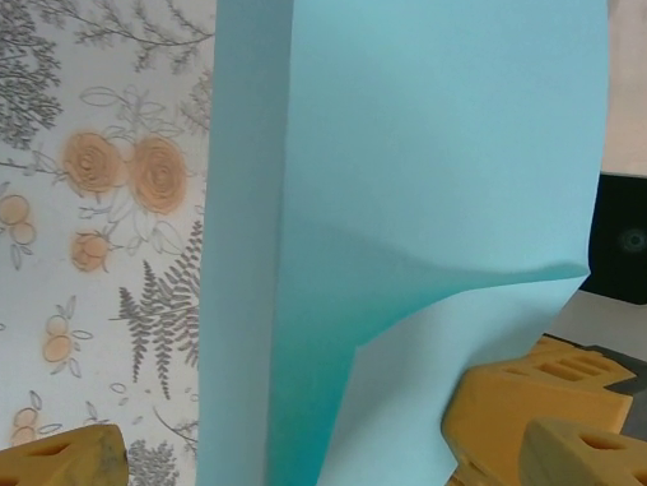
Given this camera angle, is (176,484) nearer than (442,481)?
No

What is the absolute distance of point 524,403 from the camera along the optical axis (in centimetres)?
10.6

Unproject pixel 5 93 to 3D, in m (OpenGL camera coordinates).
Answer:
(-0.121, 0.057, -0.188)

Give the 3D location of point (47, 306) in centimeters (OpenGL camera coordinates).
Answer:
(-11.5, -2.7, -20.5)

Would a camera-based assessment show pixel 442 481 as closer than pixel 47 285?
Yes

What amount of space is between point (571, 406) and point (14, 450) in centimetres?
10.6

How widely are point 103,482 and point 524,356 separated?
0.099 meters

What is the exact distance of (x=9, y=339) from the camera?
0.191 meters

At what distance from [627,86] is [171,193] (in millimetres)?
659

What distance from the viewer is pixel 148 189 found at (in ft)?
0.831

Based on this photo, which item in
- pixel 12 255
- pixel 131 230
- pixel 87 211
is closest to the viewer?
pixel 12 255

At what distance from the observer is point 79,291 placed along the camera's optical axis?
21.9 cm

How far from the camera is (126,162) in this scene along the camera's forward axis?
240 mm

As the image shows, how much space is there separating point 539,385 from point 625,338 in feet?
0.288

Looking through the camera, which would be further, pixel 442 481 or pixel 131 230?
pixel 131 230

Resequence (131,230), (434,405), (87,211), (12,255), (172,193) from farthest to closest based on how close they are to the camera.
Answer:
1. (172,193)
2. (131,230)
3. (87,211)
4. (12,255)
5. (434,405)

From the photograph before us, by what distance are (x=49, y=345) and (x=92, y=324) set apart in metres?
0.022

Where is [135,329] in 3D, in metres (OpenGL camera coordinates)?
(-0.094, -0.043, -0.248)

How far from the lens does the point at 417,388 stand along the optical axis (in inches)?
4.10

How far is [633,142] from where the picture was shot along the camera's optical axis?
0.672m

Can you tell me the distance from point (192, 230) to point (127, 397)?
96 mm

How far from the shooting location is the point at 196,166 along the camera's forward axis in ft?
0.934

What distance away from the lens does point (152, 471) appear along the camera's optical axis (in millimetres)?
260
